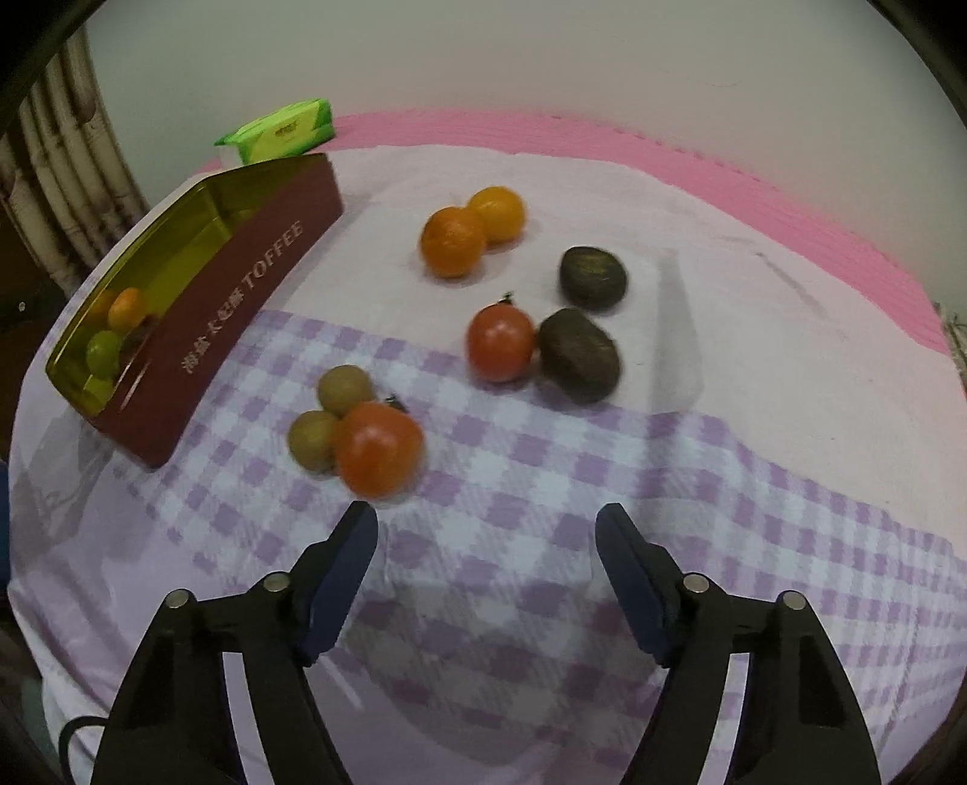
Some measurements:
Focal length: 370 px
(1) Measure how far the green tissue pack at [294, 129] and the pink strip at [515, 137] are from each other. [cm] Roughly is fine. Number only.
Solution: 26
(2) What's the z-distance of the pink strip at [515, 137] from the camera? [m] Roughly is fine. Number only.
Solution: 0.31
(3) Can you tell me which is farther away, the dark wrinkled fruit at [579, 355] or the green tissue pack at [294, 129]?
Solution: green tissue pack
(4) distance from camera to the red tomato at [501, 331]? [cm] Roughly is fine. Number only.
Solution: 14
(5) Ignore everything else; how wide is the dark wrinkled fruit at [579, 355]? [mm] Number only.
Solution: 38
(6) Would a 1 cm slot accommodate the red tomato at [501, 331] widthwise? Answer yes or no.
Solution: no
